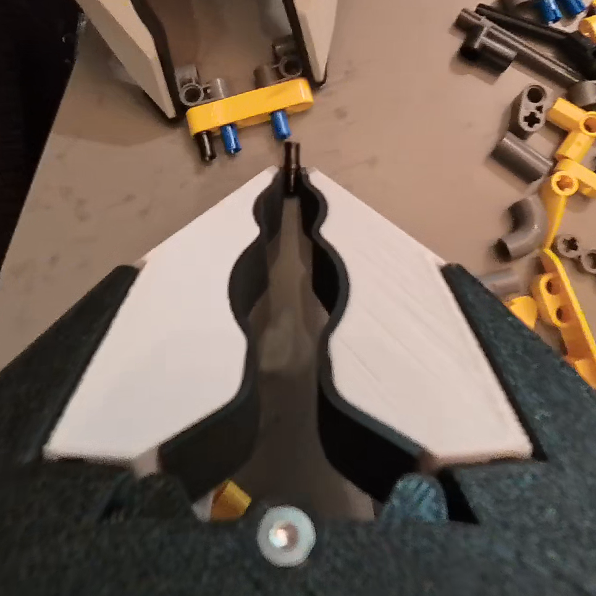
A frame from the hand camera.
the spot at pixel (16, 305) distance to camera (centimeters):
16
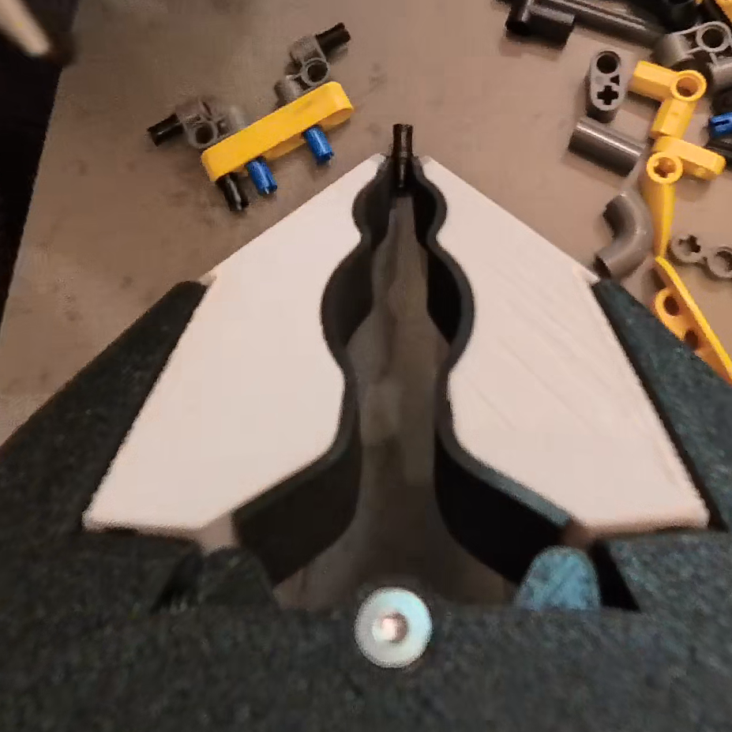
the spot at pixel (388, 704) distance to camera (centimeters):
6
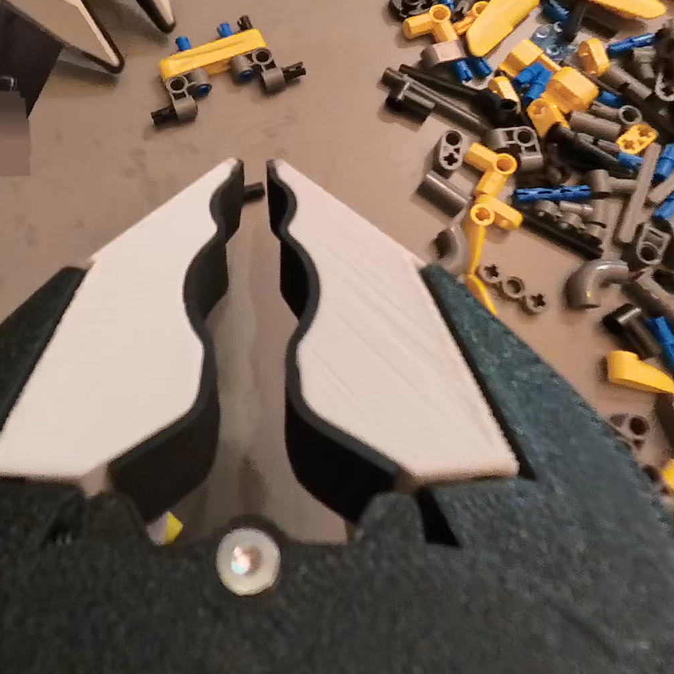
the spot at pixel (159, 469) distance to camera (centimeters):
7
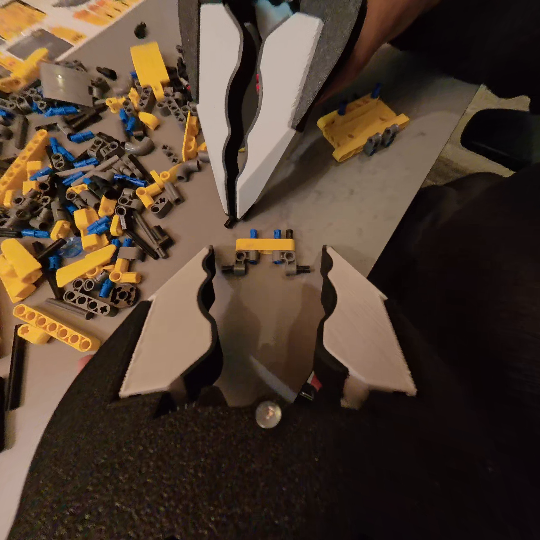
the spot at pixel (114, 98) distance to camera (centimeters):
19
